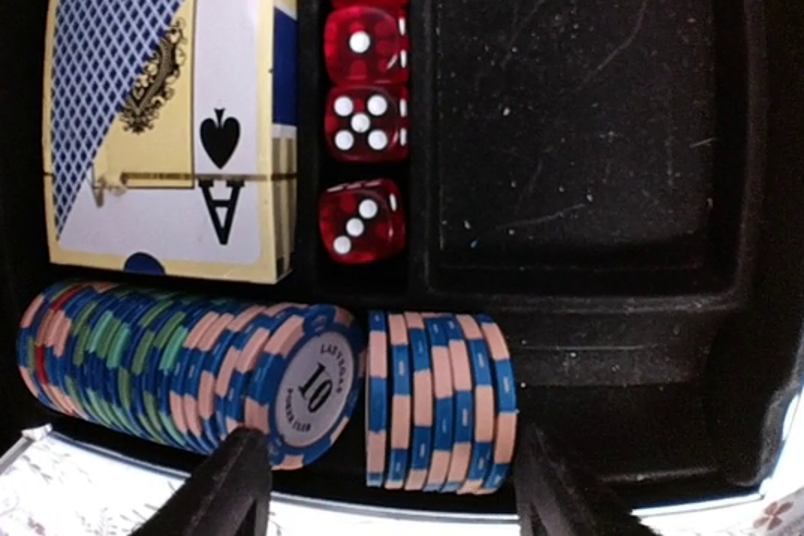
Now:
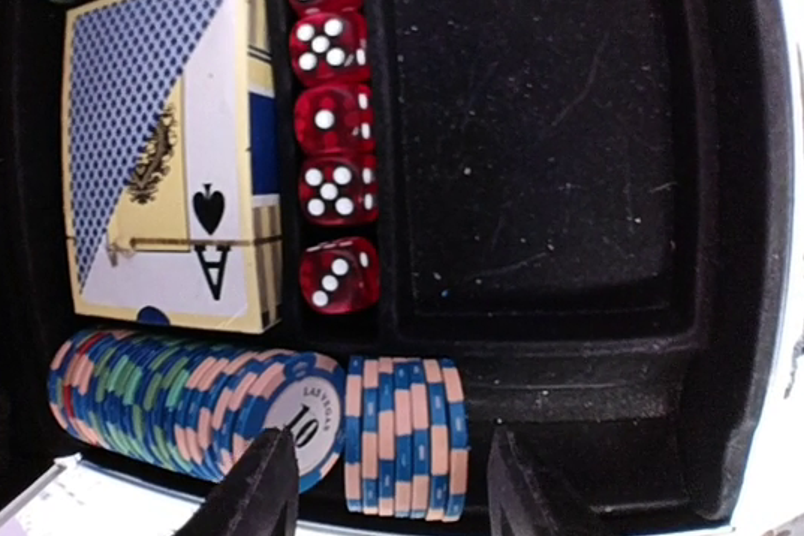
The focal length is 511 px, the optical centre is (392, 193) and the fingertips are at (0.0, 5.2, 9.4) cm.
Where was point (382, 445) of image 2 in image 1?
[417, 410]
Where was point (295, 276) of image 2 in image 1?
[313, 219]
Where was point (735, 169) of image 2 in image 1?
[785, 126]
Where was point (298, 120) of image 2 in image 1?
[327, 43]
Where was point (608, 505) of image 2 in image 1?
[639, 473]
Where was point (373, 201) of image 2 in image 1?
[407, 137]
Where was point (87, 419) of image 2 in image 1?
[63, 386]
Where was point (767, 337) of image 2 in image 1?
out of view
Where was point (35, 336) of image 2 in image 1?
[3, 289]
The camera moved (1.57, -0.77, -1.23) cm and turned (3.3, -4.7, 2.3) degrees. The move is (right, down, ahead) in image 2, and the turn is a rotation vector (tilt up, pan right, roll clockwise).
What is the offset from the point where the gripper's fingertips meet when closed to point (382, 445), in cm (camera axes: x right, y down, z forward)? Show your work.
Match in image 1: (417, 410)
Lens distortion: noticeable, but triangulation still works here
With the camera's turn undone = (417, 410) rotated by (-3.3, 4.7, -2.3) degrees = (470, 446)
Disparity in x = 470 − 382 = 88 px
Pixels from centre = 470 − 392 = 78 px
Depth = (focal length × move right − pixels from centre × move ahead) / disparity = (511 × 1.57 − 78 × (-1.23)) / 88 = (802.27 − (-95.94)) / 88 = 898.21 / 88 = 10.2 cm
Right of the camera ≈ -0.2 cm
Down from the camera ≈ 5.5 cm
From the fingertips = (right, down, depth) − fingertips = (-0.2, 5.5, 10.2) − (0.0, 5.2, 9.4) = (-0.2, 0.3, 0.8) cm
Between the fingers? maybe
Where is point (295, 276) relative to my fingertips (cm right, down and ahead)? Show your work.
Match in image 1: (313, 219)
Lens distortion: small
With the camera's turn undone = (313, 219) rotated by (-3.3, 4.7, -2.3) degrees = (357, 251)
Disparity in x = 357 − 295 = 62 px
Pixels from centre = 357 − 392 = -35 px
Depth = (focal length × move right − pixels from centre × move ahead) / disparity = (511 × 1.57 − (-35) × (-1.23)) / 62 = (802.27 − 43.05) / 62 = 759.22 / 62 = 12.2 cm
Right of the camera = (x − centre x) × depth / focal length = (295 − 392) × 12.2 / 511 = -2.3 cm
Down from the camera = (y − centre y) × depth / focal length = (276 − 193) × 12.2 / 511 = 2.0 cm
From the fingertips = (right, down, depth) − fingertips = (-2.3, 2.0, 12.2) − (0.0, 5.2, 9.4) = (-2.3, -3.2, 2.8) cm
Between the fingers? no
